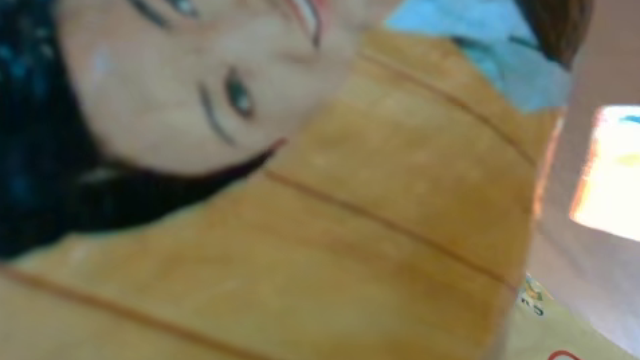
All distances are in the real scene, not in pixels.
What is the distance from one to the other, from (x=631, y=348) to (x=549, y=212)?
9.8cm

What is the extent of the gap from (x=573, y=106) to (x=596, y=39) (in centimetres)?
4.7

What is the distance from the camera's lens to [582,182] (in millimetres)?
282

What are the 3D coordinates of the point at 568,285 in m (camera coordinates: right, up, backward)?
(0.164, -0.069, -0.283)

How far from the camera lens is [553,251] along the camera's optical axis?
29.7 centimetres

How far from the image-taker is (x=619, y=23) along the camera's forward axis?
27.5cm

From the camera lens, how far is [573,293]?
0.278 m

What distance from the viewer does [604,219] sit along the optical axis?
24.1 centimetres

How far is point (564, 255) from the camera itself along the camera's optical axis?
289 millimetres

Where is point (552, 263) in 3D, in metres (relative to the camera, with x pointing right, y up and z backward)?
(0.160, -0.058, -0.296)

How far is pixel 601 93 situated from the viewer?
0.918 feet

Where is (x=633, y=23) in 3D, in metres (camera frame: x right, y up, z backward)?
(0.198, 0.098, -0.266)

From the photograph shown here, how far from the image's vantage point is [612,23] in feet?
0.920

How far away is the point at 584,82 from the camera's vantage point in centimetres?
29.4
